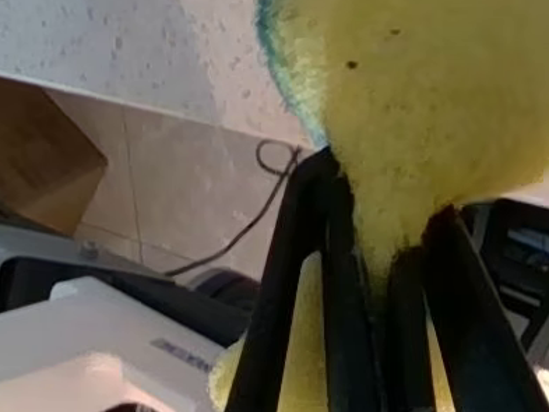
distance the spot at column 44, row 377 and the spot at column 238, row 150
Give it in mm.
~1201 mm.
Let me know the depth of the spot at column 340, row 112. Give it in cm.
~12.3 cm.
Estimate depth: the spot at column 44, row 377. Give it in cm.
~39.2 cm.
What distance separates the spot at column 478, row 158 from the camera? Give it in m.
~0.125 m.
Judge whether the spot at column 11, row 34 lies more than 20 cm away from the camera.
Yes.
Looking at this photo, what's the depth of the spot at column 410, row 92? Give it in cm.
~12.4 cm.
